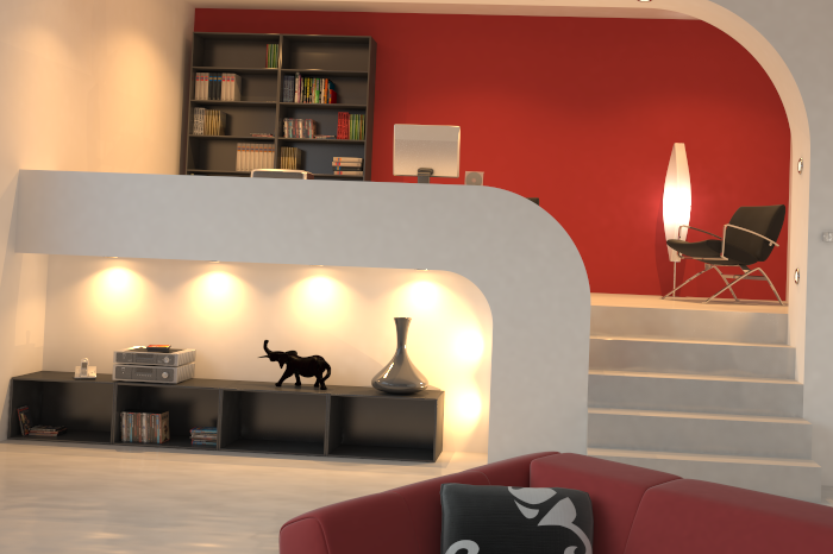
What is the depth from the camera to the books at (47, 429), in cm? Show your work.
Edge pixels: (29, 429), (65, 430)
Physical size across the view ≈ 23.8 cm
Size in pixels = √((65 − 29)² + (430 − 429)²) = 36 px
Focal length ≈ 1060 px
Distance = focal length × physical size ÷ size in pixels = 1060 × 23.8 ÷ 36 = 700.8 cm
